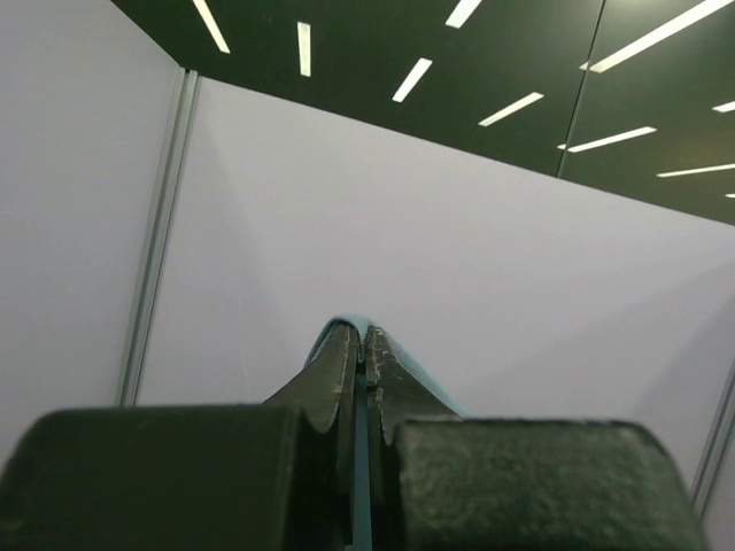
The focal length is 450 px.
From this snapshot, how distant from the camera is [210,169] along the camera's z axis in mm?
766

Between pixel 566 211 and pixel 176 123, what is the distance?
709 mm

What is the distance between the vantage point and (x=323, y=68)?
3.179m

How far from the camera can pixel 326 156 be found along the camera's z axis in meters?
0.782

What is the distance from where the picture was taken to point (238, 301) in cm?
80.4

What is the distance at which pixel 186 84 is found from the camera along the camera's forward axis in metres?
0.724

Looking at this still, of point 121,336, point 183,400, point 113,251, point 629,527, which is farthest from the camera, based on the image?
point 183,400

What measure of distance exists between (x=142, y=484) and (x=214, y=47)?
385.2 centimetres

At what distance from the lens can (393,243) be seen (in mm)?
817

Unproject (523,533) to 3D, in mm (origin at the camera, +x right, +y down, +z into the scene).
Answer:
(11, 17, 30)

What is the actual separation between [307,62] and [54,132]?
3057mm

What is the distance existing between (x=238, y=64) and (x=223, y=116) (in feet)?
9.902

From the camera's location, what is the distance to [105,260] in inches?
24.81

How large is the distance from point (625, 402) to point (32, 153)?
1.060 m

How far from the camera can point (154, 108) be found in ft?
2.214

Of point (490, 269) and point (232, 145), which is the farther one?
point (490, 269)

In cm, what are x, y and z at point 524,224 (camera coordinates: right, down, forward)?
(28.9, -10.3, 83.4)

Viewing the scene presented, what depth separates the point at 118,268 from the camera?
0.679 meters

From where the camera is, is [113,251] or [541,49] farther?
[541,49]

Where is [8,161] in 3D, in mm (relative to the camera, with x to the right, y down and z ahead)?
(-340, -112, 418)

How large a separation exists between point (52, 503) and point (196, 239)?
0.804m

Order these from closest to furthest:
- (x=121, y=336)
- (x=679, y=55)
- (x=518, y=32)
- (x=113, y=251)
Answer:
(x=113, y=251)
(x=121, y=336)
(x=679, y=55)
(x=518, y=32)
